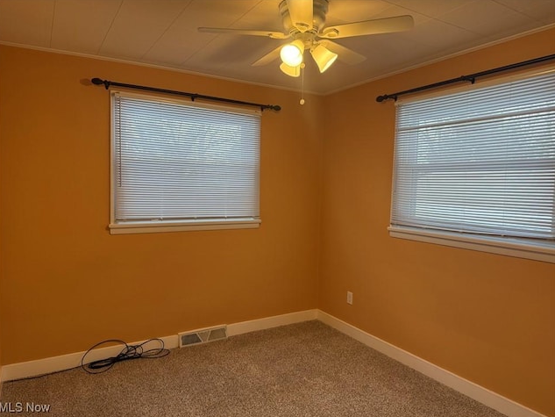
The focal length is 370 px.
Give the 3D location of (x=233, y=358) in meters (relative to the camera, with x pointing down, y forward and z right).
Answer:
(1.21, 2.99, -0.36)

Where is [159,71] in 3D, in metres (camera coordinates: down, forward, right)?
(-1.11, 2.98, -0.96)

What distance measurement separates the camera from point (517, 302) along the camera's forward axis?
7.49ft

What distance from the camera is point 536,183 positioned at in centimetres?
219

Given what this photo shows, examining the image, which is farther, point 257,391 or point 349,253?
point 349,253

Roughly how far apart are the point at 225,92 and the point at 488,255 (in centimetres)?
244

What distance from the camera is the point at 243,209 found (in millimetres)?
3458

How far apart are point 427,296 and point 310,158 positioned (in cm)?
174

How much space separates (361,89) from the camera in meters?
3.35

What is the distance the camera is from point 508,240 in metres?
2.31

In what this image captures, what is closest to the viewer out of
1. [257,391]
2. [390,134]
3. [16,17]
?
[16,17]

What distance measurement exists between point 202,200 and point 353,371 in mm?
1859

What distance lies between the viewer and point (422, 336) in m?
2.85

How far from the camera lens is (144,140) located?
296cm

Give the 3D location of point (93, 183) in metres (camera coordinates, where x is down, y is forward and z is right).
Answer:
(-0.19, 2.79, -1.39)

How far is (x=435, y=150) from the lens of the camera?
107 inches

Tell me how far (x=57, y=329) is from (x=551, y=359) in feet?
10.7

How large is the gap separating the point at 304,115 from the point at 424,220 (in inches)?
64.0

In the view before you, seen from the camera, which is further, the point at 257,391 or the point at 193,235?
the point at 193,235

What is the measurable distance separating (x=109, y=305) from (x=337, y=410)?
6.17 ft

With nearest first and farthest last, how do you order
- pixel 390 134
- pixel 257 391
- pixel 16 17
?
pixel 16 17, pixel 257 391, pixel 390 134

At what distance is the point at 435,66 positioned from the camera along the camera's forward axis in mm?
2724
